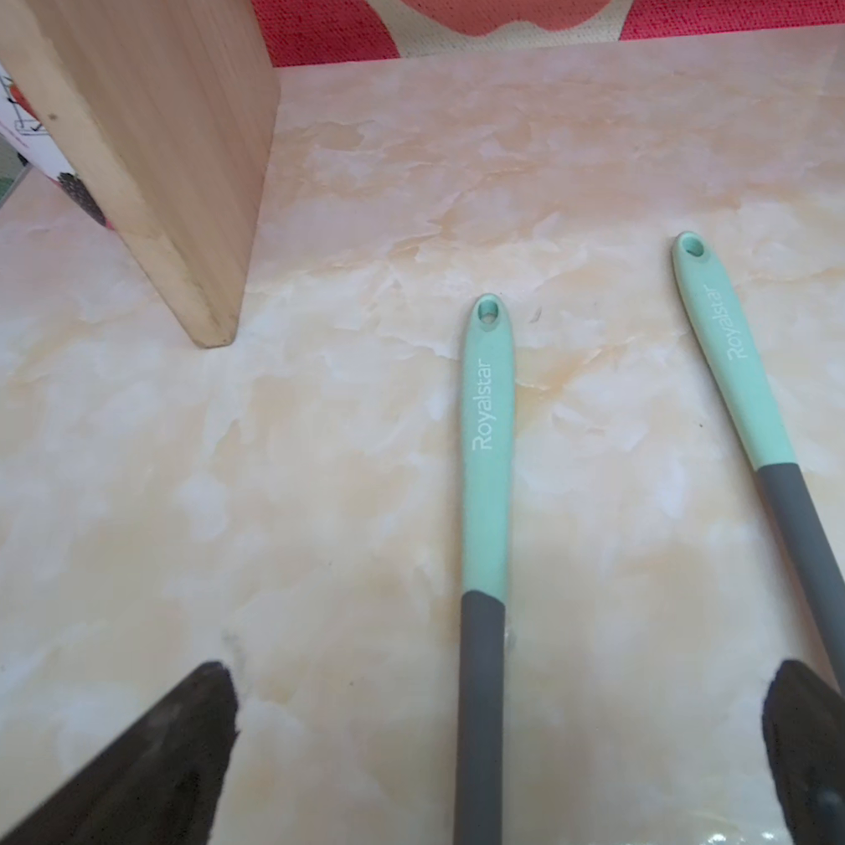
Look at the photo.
(1) Which way should you move, and how far in each direction, so you point directly at the mint-green handle at pixel column 713, row 306? (Unit: inches) Digits only. Count right and down as positive.
Solution: 3.0, -0.5
(2) State the distance between the gripper fingertips and the mint-handled utensil at pixel column 490, row 338. (Unit: inches) Digits only.
Solution: 4.9
(3) How far in front of the tool tip does the mint-green handle at pixel column 713, row 306 sit along the gripper's axis, ignoring sideways offset? (Unit: inches) Digits only.
Solution: 5.2
